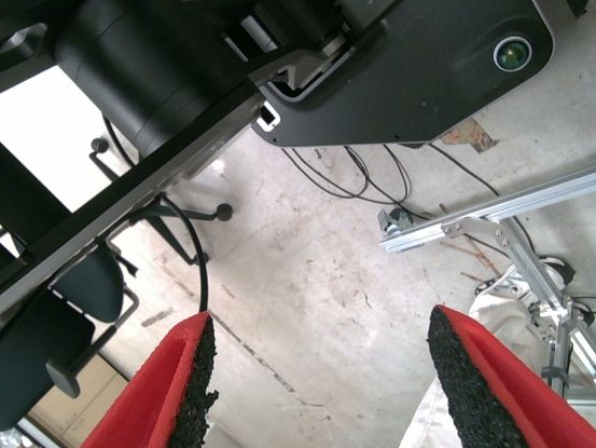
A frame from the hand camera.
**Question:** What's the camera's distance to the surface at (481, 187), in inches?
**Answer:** Approx. 43.4 inches

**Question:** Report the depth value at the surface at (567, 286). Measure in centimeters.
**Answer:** Approx. 113.8 centimeters

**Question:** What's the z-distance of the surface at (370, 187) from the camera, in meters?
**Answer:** Approx. 1.284 meters

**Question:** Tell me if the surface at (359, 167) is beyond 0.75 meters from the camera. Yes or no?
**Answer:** Yes

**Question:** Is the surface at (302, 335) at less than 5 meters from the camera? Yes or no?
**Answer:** Yes

